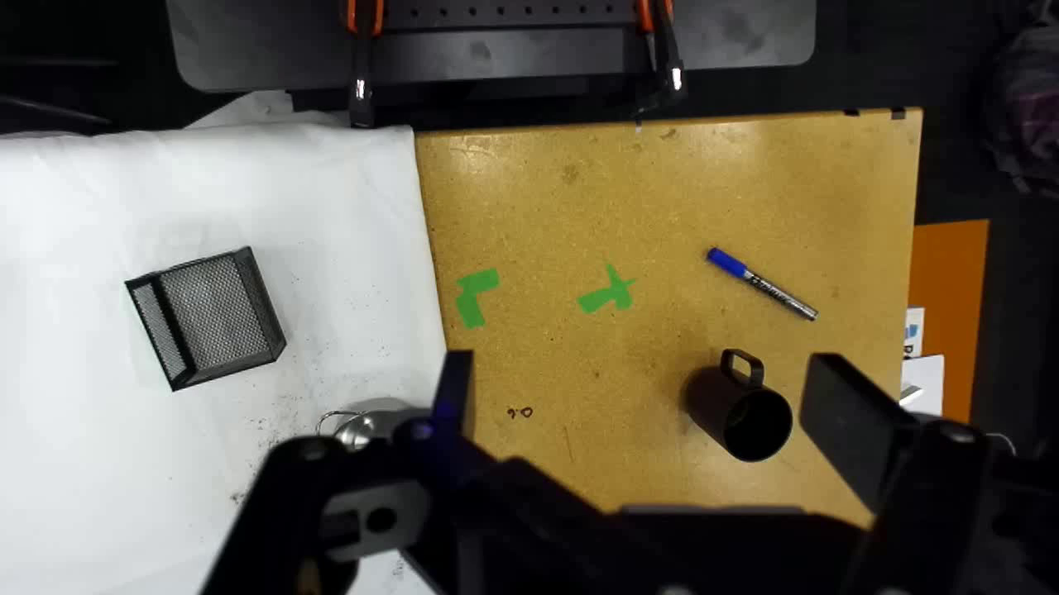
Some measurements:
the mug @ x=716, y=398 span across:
8.4 cm
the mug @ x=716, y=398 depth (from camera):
67.1 cm
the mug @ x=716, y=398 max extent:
11.8 cm
